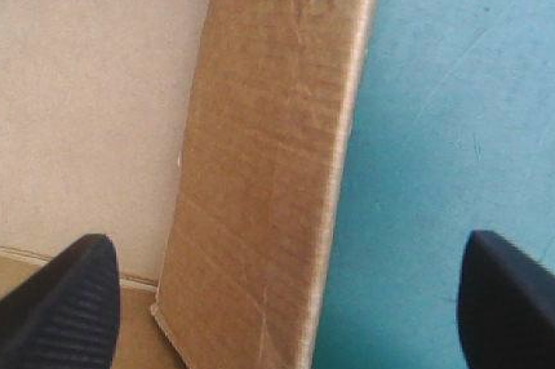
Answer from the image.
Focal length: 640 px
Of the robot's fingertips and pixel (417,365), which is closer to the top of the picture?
the robot's fingertips
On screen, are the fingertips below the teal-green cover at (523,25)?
yes
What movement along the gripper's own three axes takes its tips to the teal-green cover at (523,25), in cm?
9.6 centimetres to the right, 1.5 centimetres up, 14.8 centimetres forward
